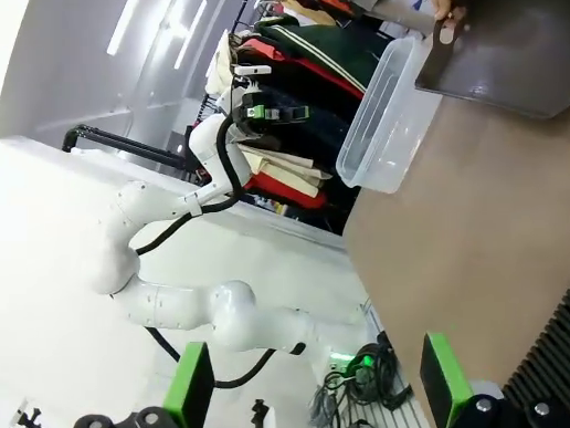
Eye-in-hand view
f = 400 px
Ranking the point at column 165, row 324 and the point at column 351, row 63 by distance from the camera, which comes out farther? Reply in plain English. Probably the point at column 351, row 63.
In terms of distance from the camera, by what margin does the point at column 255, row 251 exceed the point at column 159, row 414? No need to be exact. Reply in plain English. Estimated 195 cm.
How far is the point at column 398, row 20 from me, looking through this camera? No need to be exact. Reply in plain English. Its depth is about 296 cm.
